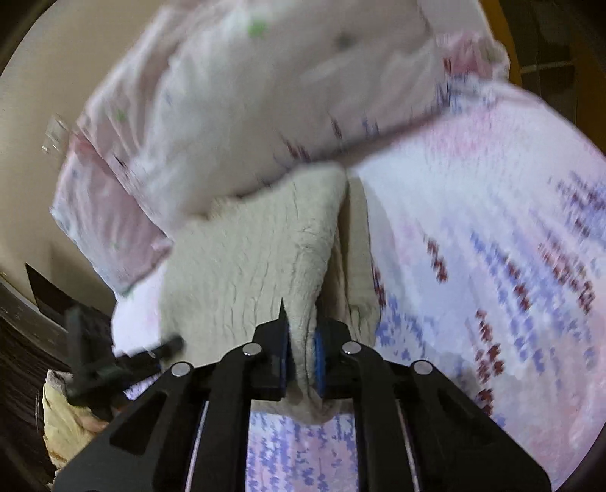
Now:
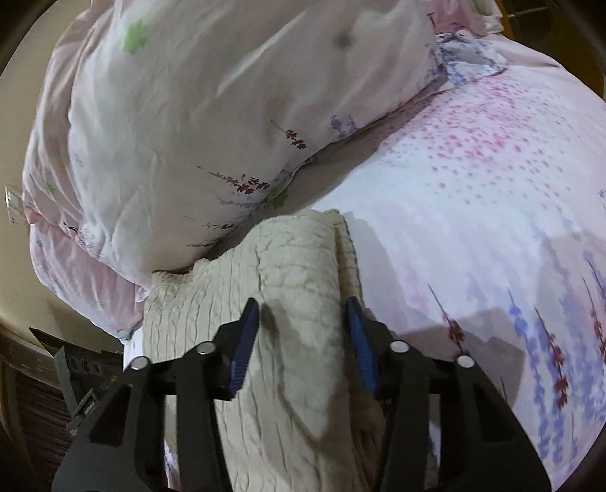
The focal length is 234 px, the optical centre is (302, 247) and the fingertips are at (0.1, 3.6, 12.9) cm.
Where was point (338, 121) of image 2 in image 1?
[367, 123]
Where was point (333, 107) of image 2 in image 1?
[366, 111]
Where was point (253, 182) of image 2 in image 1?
[300, 150]
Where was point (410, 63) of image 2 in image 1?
[422, 91]
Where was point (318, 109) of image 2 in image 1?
[357, 110]
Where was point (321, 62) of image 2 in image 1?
[366, 79]
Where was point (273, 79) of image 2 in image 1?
[335, 83]
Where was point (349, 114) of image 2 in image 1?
[375, 118]
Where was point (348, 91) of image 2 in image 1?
[378, 103]
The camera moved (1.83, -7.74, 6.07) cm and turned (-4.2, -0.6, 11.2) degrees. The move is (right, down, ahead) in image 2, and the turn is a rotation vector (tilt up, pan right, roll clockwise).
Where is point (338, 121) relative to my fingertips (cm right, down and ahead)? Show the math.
Same point in image 1: (367, 123)
Lens distortion: too large to triangulate
Depth ≈ 16.3 cm
Right of the camera ≈ 2.9 cm
Down from the camera ≈ -10.0 cm
From the fingertips = (right, down, depth) − fingertips = (2.9, -10.0, 16.3) − (0.1, 3.6, 12.9) = (2.8, -13.6, 3.4) cm
Between the fingers? no
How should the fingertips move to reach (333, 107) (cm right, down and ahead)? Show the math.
Same point in image 1: (366, 111)
Lens distortion: too large to triangulate
Depth ≈ 14.9 cm
Right of the camera ≈ 2.3 cm
Down from the camera ≈ -10.4 cm
From the fingertips = (right, down, depth) − fingertips = (2.3, -10.4, 14.9) − (0.1, 3.6, 12.9) = (2.2, -14.0, 2.0) cm
Between the fingers? no
